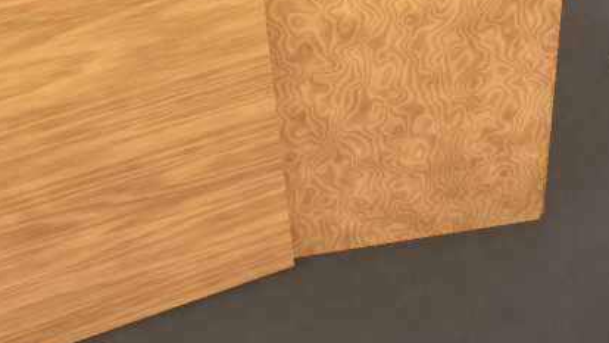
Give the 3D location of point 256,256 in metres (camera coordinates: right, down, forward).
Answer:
(-0.028, 0.050, 0.662)

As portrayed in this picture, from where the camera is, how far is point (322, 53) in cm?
59.0

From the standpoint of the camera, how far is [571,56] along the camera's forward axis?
0.820 meters

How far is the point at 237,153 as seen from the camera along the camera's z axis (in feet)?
1.993

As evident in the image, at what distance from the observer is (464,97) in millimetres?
623

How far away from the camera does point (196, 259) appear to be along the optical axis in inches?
25.37

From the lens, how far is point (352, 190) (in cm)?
65.8

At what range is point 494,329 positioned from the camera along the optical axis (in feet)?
2.078

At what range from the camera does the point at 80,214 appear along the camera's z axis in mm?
592

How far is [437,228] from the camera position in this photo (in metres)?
0.689

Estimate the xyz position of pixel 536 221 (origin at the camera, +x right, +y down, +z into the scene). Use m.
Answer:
(0.145, 0.031, 0.695)
